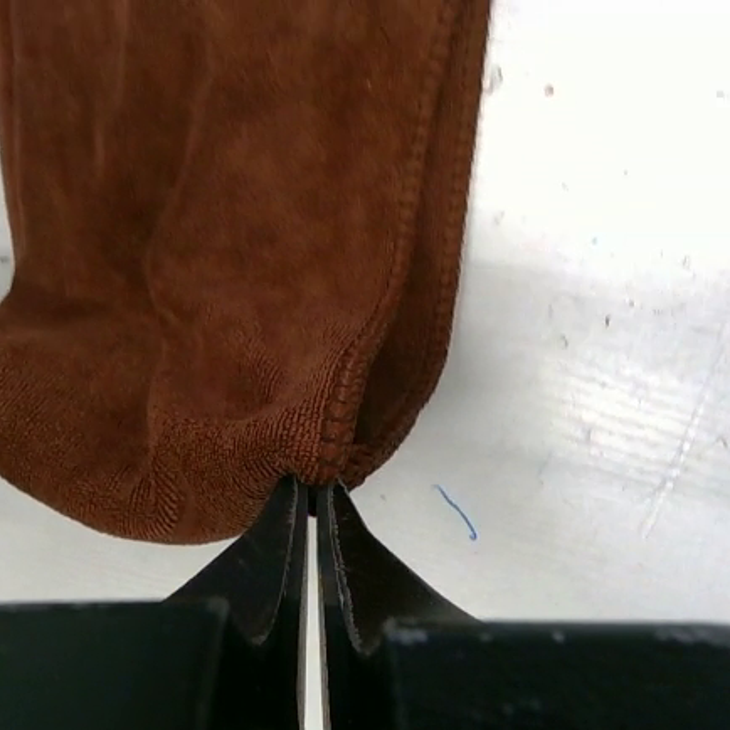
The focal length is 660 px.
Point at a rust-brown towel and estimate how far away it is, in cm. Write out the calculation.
Position in the image: (236, 175)
Edge pixels: (12, 234), (455, 286)
Size in the image = √((455 - 12)² + (286 - 234)²) = 446 px
Actual size ≈ 14.4 cm
Distance = focal length × actual size / size in the image = 660 × 14.4 / 446 = 21.3 cm
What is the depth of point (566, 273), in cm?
19.8
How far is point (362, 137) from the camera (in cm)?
19.2
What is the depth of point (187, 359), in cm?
19.6
